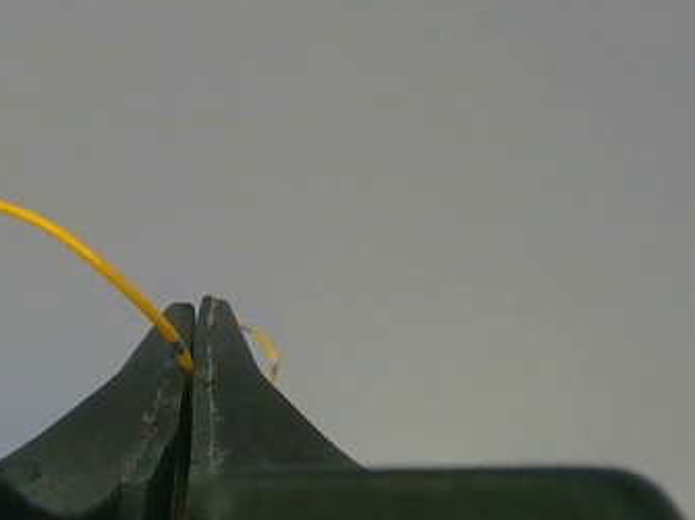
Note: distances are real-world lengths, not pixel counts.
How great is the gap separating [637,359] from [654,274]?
6.5 cm

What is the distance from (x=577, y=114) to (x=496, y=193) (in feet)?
0.19

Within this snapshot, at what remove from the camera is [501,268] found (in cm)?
48.7

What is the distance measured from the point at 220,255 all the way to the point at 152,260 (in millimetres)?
43

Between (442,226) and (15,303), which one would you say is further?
(15,303)

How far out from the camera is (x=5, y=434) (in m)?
0.60

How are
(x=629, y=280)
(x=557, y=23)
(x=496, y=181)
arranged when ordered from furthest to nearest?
(x=629, y=280) > (x=496, y=181) > (x=557, y=23)

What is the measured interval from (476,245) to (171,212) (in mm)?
176

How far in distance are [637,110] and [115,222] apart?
0.955 feet

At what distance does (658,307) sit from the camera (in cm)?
49.8

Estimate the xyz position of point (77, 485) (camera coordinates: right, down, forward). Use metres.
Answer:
(-0.023, 0.020, 0.069)

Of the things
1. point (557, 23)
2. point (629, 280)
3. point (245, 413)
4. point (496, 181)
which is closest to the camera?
point (245, 413)

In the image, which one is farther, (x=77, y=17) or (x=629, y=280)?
(x=629, y=280)

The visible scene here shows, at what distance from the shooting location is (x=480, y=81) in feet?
1.37

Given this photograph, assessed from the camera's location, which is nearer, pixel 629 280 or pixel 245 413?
pixel 245 413

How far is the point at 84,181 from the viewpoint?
1.515 feet

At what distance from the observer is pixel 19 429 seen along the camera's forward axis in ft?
1.96

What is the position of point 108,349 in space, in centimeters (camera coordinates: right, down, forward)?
(-16.1, 6.0, 54.1)

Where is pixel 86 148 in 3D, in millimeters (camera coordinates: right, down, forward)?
(-148, -63, 448)

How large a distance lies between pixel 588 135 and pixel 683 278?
4.31 inches

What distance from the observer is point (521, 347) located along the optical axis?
522 mm

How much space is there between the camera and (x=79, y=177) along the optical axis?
1.509ft

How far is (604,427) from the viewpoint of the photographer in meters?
0.56
